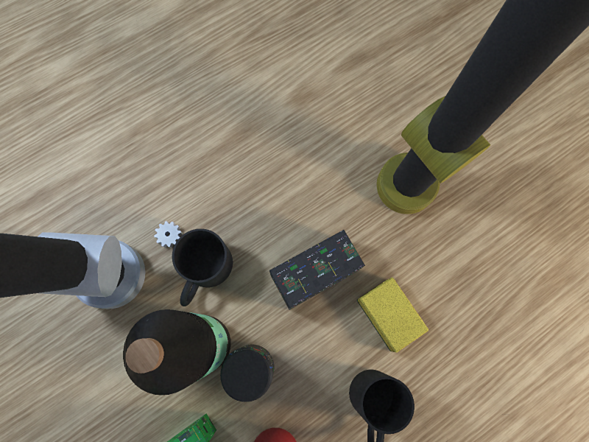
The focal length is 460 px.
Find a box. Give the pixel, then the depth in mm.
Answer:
(316, 269), 668 mm

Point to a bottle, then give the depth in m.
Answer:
[174, 350], 0.445 m

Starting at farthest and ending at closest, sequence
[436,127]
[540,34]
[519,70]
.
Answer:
1. [436,127]
2. [519,70]
3. [540,34]

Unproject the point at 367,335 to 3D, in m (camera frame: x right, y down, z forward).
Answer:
(0.115, 0.180, 0.722)

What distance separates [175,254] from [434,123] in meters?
0.40

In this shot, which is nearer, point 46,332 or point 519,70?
point 519,70

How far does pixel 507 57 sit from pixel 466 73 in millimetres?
68

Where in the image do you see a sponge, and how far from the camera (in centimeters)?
(392, 315), 69.4 centimeters

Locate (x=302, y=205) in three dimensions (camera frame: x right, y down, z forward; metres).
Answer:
(0.014, -0.025, 0.768)

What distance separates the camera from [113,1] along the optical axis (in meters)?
0.85

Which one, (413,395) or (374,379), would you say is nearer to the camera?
(374,379)

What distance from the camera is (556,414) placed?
0.70 meters

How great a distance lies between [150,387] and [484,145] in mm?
464

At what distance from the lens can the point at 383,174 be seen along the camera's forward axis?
747mm

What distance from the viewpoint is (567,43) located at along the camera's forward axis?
326 millimetres

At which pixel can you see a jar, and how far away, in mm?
(247, 373), 586 mm

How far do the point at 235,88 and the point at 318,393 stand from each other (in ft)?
1.74

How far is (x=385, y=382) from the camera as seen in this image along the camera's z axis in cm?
70.2

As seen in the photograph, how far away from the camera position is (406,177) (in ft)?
2.24

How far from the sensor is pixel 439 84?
32.48 inches

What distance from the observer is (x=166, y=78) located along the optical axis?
2.677 ft
